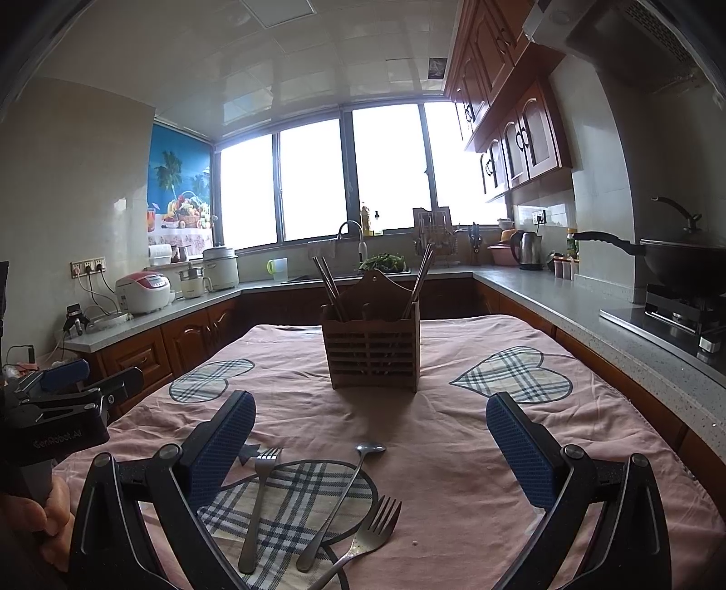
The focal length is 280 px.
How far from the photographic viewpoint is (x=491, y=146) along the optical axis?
1487mm

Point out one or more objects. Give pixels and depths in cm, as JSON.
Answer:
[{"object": "fork", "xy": [257, 504], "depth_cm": 20.9}, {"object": "table", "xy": [453, 436], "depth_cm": 29.3}, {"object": "spoon", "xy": [339, 504], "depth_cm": 21.3}, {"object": "slatted wooden utensil holder", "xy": [372, 352], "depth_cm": 42.2}]

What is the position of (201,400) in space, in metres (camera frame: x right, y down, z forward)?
(-0.288, 0.153, 0.402)

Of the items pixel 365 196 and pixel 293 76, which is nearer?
pixel 293 76

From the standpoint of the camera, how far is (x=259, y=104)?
170.6 centimetres

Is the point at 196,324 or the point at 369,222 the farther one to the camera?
the point at 369,222

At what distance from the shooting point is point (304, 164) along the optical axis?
2189 millimetres

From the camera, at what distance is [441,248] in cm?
181.5

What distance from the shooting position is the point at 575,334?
45.7cm

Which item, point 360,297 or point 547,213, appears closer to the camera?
point 360,297

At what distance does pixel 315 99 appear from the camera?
5.969 feet

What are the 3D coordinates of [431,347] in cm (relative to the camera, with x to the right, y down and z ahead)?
(13.3, 7.7, 58.3)

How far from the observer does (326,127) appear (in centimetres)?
208.2

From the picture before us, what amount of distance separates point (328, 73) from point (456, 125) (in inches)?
42.73

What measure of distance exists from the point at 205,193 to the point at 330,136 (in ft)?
4.20

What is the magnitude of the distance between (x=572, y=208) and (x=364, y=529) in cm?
158.4

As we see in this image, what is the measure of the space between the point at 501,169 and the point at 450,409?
161.7 centimetres

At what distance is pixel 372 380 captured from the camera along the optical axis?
435 mm
